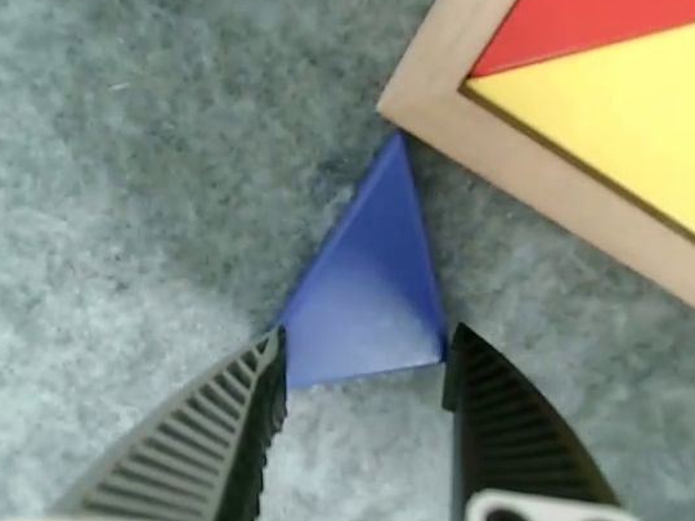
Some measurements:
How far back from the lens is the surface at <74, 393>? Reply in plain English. Depth: 13.1cm.
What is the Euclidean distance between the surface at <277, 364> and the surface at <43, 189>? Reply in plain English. Just about 5.7cm.
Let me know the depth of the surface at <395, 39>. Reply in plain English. Approximately 10.3cm.
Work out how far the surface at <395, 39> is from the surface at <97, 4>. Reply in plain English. Best guess: 5.2cm.
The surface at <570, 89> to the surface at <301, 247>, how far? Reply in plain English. About 5.8cm.
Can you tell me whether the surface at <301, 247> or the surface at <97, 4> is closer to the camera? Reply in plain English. Going with the surface at <97, 4>.
